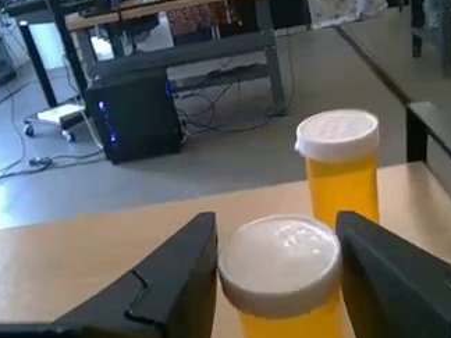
The vertical component of the held orange bottle at x=277, y=305's offset from the gripper axis, in the wrist image, is 0.6 centimetres down.
The arm's lateral step to align the jaws with the held orange bottle at x=277, y=305 is 0.3 centimetres left.
